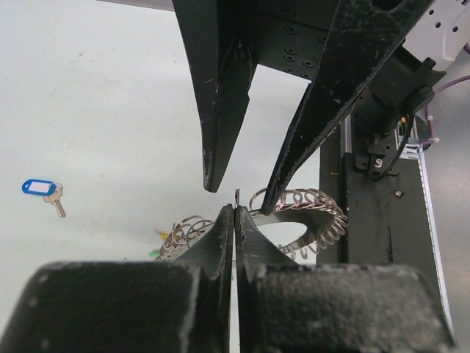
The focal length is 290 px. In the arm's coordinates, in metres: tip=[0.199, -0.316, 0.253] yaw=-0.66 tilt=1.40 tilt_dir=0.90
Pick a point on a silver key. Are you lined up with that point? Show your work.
Silver key: pixel (53, 198)
Where the gripper would land if lowered vertically: (230, 289)
Offset right in the picture: about -0.253 m
Offset up in the picture: about 0.119 m
Picture right, in the arm's axes = (cos(yaw), sin(yaw)) = (cos(-0.66), sin(-0.66)) = (0.790, -0.613)
Picture up, in the arm's axes = (-sin(yaw), cos(yaw)) = (0.613, 0.790)
Move = offset right * picture right + offset up * picture up = -0.253 * (0.790, -0.613) + 0.119 * (0.613, 0.790) = (-0.127, 0.249) m
Goal = tip + move = (0.199, -0.316) + (-0.127, 0.249) = (0.072, -0.067) m
Length of the move = sqrt((-0.127)^2 + 0.249^2) = 0.280 m
Lined up (within 0.02 m)? 0.280 >= 0.02, so no
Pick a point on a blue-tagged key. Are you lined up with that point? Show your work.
Blue-tagged key: pixel (33, 187)
Where the gripper would land if lowered vertically: (230, 289)
Offset right in the picture: about -0.286 m
Offset up in the picture: about 0.137 m
Picture right, in the arm's axes = (cos(yaw), sin(yaw)) = (cos(-0.66), sin(-0.66)) = (0.790, -0.613)
Picture up, in the arm's axes = (-sin(yaw), cos(yaw)) = (0.613, 0.790)
Move = offset right * picture right + offset up * picture up = -0.286 * (0.790, -0.613) + 0.137 * (0.613, 0.790) = (-0.142, 0.284) m
Goal = tip + move = (0.199, -0.316) + (-0.142, 0.284) = (0.057, -0.032) m
Length of the move = sqrt((-0.142)^2 + 0.284^2) = 0.318 m
Lined up (within 0.02 m)? 0.318 >= 0.02, so no
